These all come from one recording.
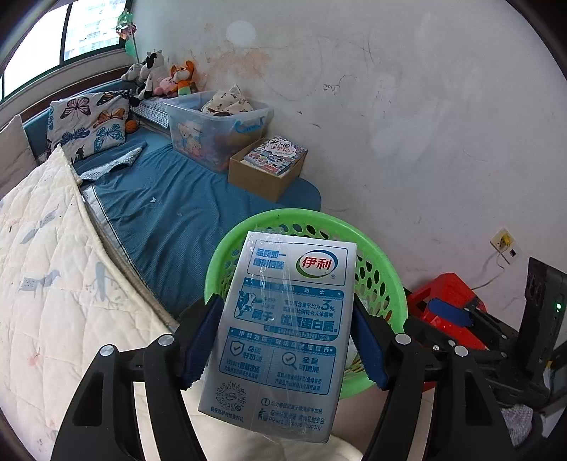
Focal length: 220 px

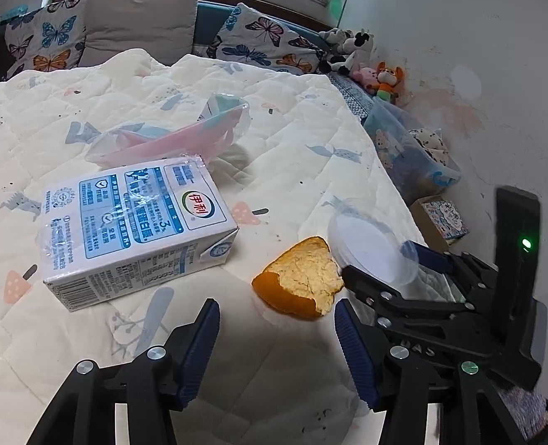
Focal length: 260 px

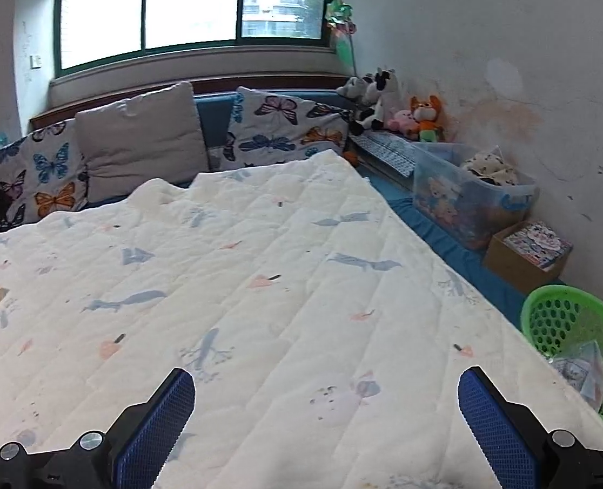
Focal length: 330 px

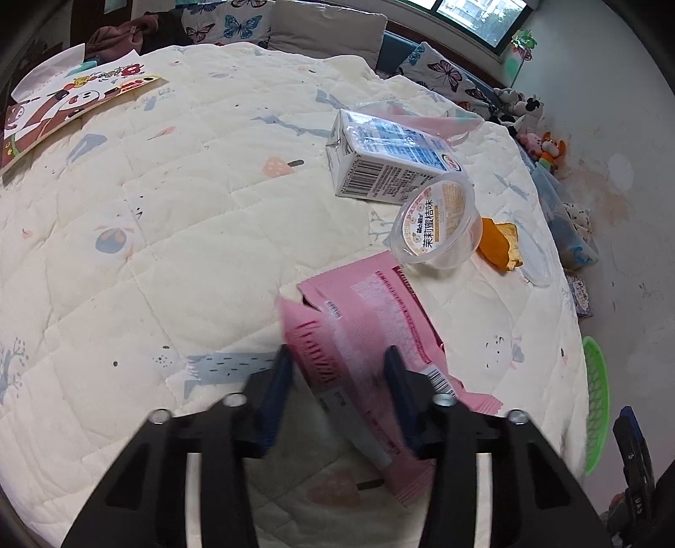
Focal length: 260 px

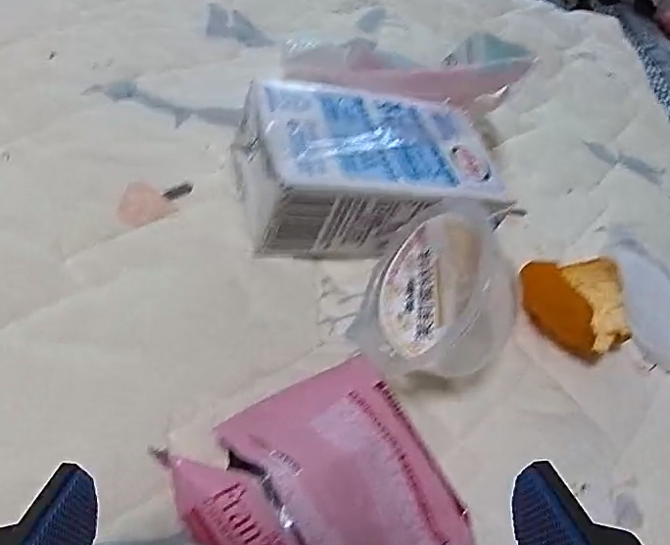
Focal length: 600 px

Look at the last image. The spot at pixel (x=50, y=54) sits 0.268 metres from the camera.
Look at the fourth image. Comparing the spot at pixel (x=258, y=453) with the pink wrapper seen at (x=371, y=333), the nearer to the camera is the spot at pixel (x=258, y=453).
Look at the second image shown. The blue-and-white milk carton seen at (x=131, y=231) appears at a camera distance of 0.110 metres.
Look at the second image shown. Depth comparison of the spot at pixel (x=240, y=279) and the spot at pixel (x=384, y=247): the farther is the spot at pixel (x=384, y=247).
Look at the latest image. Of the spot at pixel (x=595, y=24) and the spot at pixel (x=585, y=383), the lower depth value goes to the spot at pixel (x=585, y=383).
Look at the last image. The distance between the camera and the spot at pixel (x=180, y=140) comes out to 0.259 metres.
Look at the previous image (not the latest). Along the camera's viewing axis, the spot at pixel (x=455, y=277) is 0.179 metres out.
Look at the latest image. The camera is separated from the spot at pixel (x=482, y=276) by 0.194 metres.
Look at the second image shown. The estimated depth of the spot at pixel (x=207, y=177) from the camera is 0.148 metres.
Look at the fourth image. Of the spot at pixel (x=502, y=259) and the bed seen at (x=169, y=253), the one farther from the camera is the spot at pixel (x=502, y=259).
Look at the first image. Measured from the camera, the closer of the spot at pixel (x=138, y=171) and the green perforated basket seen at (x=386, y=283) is the green perforated basket seen at (x=386, y=283).
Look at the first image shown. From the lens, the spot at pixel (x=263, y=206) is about 0.738 metres away.
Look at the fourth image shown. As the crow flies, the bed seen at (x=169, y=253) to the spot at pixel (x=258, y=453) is 0.115 metres.
